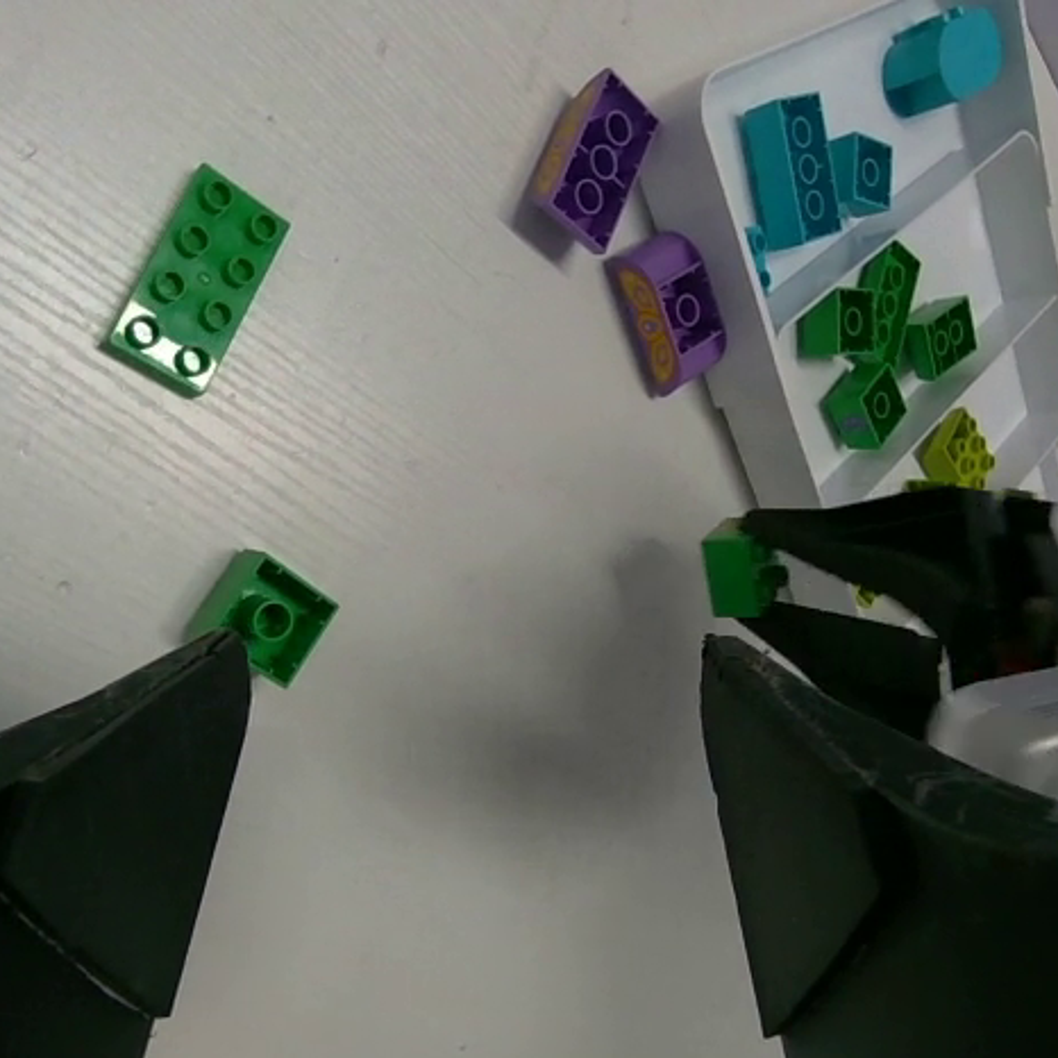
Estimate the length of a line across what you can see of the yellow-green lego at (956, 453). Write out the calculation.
Real span ≈ 4.0 cm
Edges: (922, 469), (987, 440)
Span in the image = √((987 - 922)² + (469 - 440)²) = 71 px
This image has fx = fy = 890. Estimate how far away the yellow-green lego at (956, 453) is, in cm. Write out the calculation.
Depth = focal length · real span / span in the image = 890 · 4.0 / 71 = 50.1 cm
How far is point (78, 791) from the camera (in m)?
0.09
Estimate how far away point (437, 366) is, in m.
0.33
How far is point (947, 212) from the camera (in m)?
0.51
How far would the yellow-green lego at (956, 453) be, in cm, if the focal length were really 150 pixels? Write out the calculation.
Depth = focal length · real span / span in the image = 150 · 4.0 / 71 = 8.5 cm
